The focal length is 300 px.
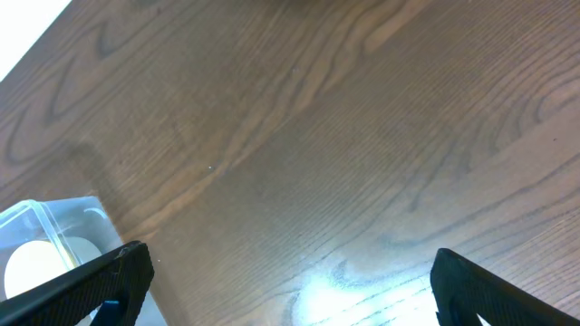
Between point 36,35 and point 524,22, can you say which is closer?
point 524,22

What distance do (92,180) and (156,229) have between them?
0.411 ft

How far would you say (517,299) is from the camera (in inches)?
2.46

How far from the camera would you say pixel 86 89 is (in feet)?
1.406

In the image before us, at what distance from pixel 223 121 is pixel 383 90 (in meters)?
0.205

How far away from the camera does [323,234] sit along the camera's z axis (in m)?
0.370

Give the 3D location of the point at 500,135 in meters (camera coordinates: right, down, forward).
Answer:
(0.237, -0.029, 0.323)

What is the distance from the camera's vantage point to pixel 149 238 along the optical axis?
0.422 meters

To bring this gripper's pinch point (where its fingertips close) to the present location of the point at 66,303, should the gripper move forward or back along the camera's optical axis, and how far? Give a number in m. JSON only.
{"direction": "back", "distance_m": 0.030}

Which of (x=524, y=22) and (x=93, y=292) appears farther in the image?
(x=524, y=22)

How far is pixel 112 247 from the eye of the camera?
0.425 m

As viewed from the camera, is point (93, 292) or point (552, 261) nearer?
point (93, 292)

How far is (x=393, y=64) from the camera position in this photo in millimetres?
342

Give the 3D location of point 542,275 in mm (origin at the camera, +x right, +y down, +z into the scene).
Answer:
(282, 126, 322)

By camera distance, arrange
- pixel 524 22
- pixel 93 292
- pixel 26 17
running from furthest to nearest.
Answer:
pixel 26 17 > pixel 524 22 > pixel 93 292

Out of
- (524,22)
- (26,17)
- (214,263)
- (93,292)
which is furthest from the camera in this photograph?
(26,17)

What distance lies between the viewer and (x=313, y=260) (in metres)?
0.375

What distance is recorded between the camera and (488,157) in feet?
1.073

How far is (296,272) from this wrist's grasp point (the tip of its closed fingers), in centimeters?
30.5

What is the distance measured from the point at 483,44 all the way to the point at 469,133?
9.9 cm

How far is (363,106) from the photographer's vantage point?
0.352 m

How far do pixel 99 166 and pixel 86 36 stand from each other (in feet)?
0.621

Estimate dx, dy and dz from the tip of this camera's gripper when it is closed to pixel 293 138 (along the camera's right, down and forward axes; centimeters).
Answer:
(0.8, -6.5, 27.6)

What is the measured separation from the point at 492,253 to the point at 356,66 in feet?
0.872

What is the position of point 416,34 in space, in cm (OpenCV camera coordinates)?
(14.8, -14.6, 33.6)

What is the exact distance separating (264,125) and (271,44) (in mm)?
102

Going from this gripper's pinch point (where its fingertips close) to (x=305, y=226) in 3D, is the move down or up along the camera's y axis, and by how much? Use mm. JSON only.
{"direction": "down", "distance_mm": 48}
